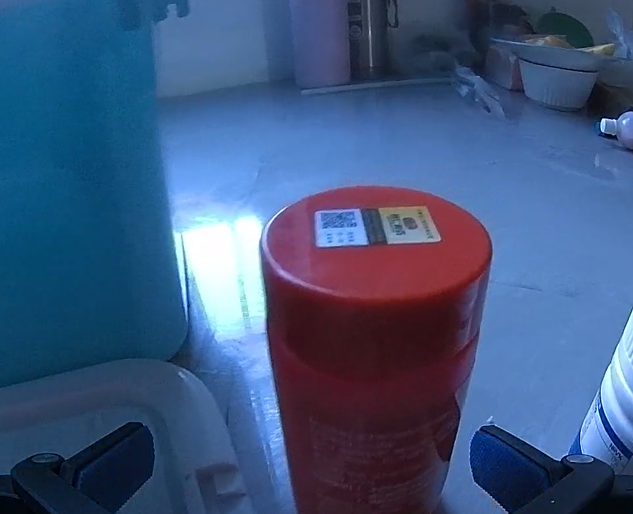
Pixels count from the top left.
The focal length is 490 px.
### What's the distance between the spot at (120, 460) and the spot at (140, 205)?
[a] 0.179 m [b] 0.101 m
[b]

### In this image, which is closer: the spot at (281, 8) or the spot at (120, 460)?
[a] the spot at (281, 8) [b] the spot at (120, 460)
[b]

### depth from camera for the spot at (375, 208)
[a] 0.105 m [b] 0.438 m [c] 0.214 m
[a]

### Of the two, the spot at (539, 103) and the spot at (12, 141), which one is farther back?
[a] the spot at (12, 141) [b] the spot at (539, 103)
[b]

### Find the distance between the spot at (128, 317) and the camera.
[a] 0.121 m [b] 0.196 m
[b]

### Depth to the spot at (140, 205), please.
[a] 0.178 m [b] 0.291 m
[a]

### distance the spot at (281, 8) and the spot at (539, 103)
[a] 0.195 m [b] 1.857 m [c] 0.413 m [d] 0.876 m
[c]

